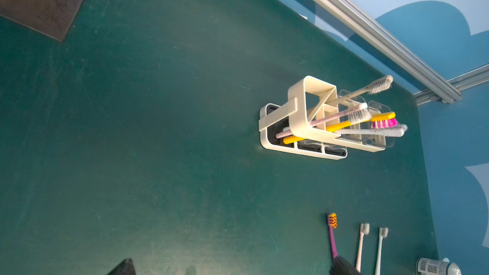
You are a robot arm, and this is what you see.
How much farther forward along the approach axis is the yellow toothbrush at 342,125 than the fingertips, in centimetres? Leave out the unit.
18.6
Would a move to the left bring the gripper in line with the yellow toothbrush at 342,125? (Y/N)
N
